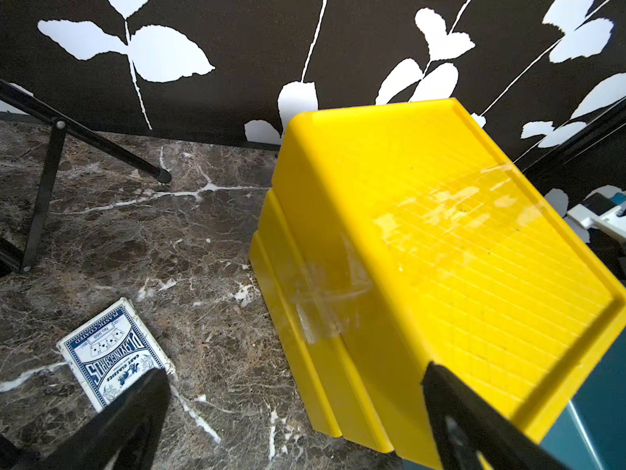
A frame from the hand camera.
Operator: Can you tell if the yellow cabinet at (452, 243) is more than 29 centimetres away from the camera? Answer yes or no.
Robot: no
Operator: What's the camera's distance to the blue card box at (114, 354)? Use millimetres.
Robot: 246 millimetres
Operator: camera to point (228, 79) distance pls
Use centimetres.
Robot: 38.4 centimetres
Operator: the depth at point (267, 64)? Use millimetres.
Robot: 377 millimetres
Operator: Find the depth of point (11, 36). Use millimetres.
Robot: 282 millimetres
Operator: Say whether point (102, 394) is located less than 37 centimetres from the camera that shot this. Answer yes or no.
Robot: yes
